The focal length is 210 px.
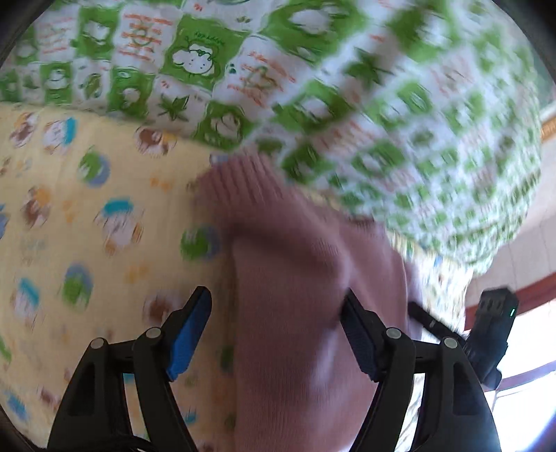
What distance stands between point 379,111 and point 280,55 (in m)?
0.082

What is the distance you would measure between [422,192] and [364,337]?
0.217m

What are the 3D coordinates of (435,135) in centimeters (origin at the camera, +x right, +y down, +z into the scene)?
(14.0, -8.5, 13.3)

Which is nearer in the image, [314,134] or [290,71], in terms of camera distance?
[290,71]

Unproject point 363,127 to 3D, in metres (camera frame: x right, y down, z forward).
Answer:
(0.071, -0.085, 0.146)

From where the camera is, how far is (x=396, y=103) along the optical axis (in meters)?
0.117

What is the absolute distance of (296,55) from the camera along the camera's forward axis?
10.0cm

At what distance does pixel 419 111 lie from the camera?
0.383ft

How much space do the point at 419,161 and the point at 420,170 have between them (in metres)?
0.015

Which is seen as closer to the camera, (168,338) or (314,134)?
(168,338)

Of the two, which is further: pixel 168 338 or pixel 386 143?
pixel 386 143

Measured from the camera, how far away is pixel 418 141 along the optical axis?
14.5cm

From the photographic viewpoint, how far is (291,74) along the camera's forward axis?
114 millimetres

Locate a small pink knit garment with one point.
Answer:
(295,260)

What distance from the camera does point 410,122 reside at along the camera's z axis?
5.09 inches

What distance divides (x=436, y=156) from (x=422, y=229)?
0.176m

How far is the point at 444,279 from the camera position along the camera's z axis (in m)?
0.371

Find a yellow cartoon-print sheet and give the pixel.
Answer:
[87,215]

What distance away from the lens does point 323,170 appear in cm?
19.8
